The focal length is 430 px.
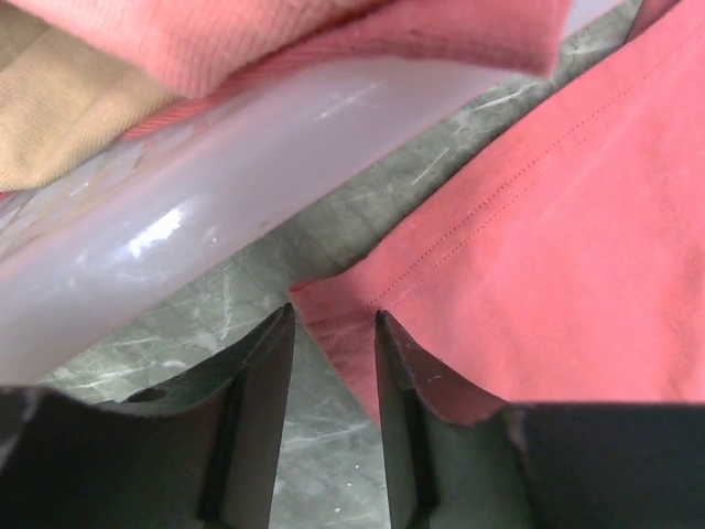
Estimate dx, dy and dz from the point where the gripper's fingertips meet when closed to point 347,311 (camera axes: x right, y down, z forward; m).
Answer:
(0.005, 0.000, 0.025)

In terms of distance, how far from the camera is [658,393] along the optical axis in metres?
0.222

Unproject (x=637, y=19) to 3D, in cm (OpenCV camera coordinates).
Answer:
(11.3, -9.8, 16.9)

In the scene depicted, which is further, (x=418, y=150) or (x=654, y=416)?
(x=418, y=150)

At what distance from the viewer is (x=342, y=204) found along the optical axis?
0.165 metres

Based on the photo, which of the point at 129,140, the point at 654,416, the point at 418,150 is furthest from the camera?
the point at 418,150

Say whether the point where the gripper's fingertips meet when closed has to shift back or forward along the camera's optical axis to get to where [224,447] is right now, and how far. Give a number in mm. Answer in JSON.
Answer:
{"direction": "back", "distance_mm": 79}

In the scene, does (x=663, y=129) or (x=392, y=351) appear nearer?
(x=392, y=351)

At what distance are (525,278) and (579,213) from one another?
0.121 ft

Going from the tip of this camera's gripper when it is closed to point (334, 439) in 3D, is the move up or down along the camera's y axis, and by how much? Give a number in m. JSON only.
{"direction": "down", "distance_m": 0.061}

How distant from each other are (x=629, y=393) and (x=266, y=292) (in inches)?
7.51

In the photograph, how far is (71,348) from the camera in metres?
0.055

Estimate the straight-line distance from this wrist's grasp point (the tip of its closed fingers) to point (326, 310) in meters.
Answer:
0.024

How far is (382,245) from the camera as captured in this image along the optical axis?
171 millimetres

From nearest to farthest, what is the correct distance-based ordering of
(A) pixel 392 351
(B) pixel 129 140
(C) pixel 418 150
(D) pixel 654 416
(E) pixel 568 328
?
1. (D) pixel 654 416
2. (B) pixel 129 140
3. (A) pixel 392 351
4. (C) pixel 418 150
5. (E) pixel 568 328

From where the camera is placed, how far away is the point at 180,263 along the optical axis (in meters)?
0.054

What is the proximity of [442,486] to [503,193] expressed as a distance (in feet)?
0.467

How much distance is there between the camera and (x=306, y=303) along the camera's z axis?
0.171 metres

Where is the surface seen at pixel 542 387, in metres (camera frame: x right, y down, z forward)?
(0.091, 0.057, 0.203)

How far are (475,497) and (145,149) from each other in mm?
69

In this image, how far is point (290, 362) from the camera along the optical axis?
13.8 cm

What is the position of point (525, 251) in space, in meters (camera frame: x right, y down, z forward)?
(0.076, -0.007, 0.185)

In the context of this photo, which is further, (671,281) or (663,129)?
(671,281)

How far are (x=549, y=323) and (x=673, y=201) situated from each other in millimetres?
80

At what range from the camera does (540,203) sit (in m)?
0.180

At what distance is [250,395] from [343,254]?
0.092 metres

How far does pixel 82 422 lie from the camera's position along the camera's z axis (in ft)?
0.128
